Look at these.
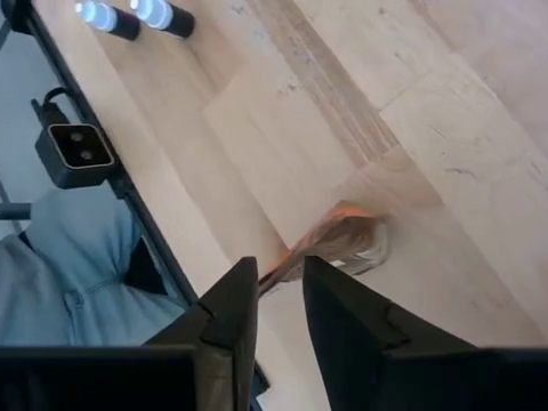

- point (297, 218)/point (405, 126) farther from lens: point (297, 218)
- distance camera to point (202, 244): 277 millimeters
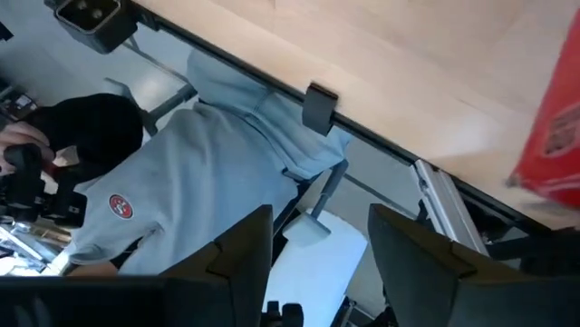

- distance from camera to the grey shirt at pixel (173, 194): 644 millimeters
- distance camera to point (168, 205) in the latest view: 640 millimeters
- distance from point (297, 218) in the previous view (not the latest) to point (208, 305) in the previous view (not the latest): 170 millimeters
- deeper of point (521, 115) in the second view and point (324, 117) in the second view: point (324, 117) in the second view
